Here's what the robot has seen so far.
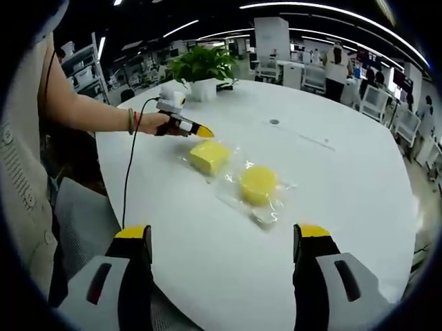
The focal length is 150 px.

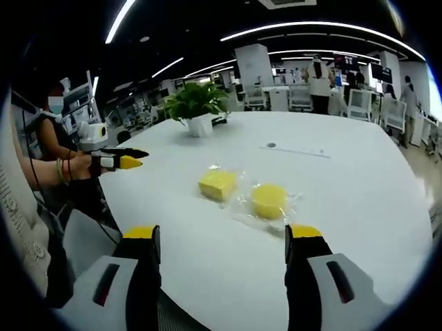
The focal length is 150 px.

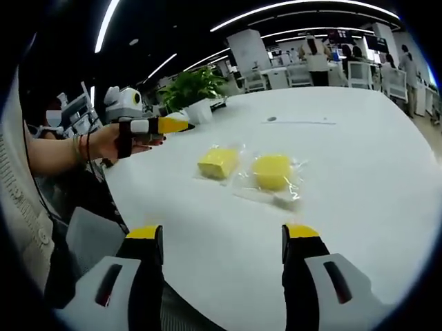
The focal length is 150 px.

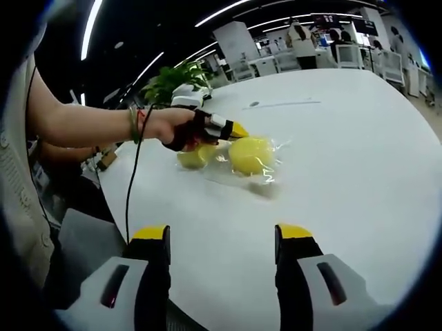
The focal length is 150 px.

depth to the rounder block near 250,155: 0.248 m
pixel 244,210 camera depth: 0.216 m
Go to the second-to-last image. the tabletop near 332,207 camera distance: 0.188 m
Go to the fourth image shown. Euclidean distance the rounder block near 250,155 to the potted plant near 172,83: 0.669 m
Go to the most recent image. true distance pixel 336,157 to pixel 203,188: 0.265 m
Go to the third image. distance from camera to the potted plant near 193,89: 0.710 m
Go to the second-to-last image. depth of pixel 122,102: 0.214 m
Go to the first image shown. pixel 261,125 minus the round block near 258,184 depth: 0.235 m
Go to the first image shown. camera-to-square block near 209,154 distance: 0.363 m
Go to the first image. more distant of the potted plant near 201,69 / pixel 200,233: the potted plant near 201,69
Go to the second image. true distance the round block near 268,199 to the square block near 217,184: 0.140 m
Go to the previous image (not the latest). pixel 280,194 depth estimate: 0.260 m
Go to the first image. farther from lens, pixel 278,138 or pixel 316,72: pixel 316,72
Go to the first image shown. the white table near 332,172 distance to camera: 0.315 m
